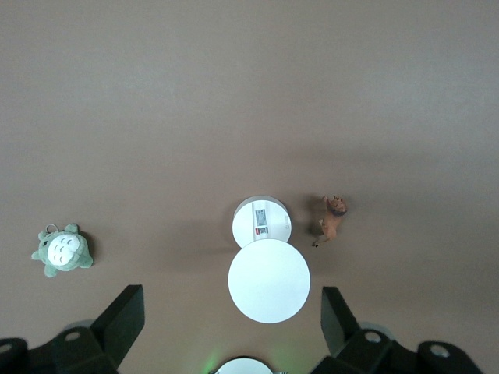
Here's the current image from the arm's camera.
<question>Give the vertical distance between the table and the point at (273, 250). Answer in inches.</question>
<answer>7.7</answer>
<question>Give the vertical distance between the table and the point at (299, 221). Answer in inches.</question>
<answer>0.0</answer>
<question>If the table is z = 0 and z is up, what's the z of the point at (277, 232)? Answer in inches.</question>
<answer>1.2</answer>
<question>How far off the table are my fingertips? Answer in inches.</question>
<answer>17.9</answer>
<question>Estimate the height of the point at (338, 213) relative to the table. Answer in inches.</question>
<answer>2.7</answer>
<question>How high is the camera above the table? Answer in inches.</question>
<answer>23.6</answer>
